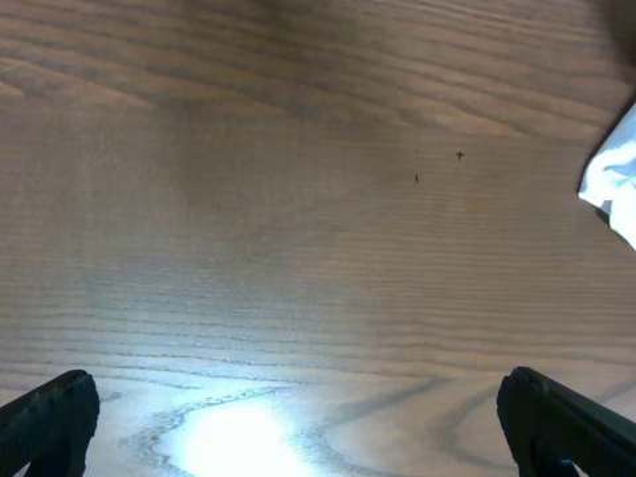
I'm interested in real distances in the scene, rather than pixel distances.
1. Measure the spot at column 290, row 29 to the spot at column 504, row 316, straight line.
25.5 cm
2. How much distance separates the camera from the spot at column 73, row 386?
8.4 cm
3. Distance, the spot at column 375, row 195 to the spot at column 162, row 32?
17.5 cm
